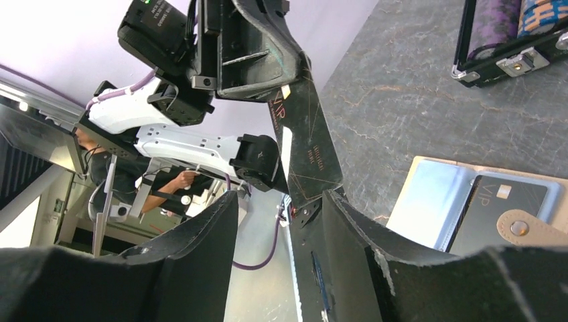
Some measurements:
1. Left or right: which direction should I push the dark VIP card at (x=500, y=194) to widen its gap from the photo's centre line?
Options: left | right
right
2. If a wiper moved rightward across the whole photo, which would it pass later, the dark VIP card at (x=500, y=194) or the dark credit card at (x=308, y=155)?
Options: the dark credit card | the dark VIP card
the dark VIP card
